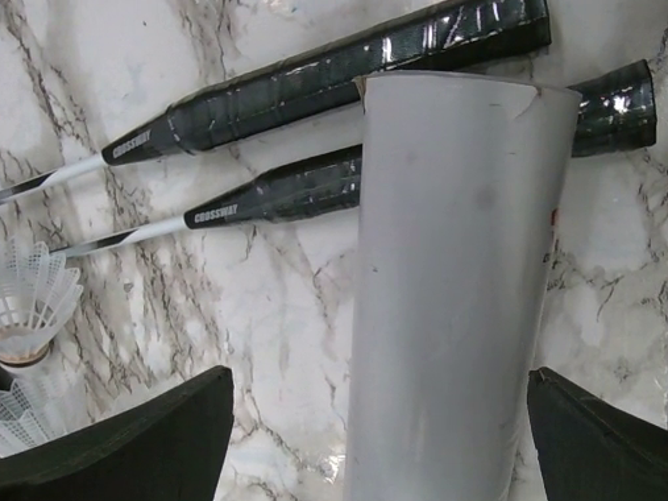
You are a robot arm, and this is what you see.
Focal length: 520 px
Q: Measured horizontally, which side edge of the photo is a longer distance from the white shuttlecock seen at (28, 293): left or right?
A: Right.
Q: Starting your eye at the white tube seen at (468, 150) in the image and moving it to the white shuttlecock, does your gaze move left or right?
A: Left.
Q: Suppose a depth sensor read the white shuttlecock as exactly as far away as the white tube, and the reading for the white tube was accurate. Was the reading for the white shuttlecock too low or too high?
A: Too low.
Q: In a depth map where nearer surfaces are rendered brighter, which of the white tube or the white shuttlecock would appear darker?
A: The white shuttlecock.
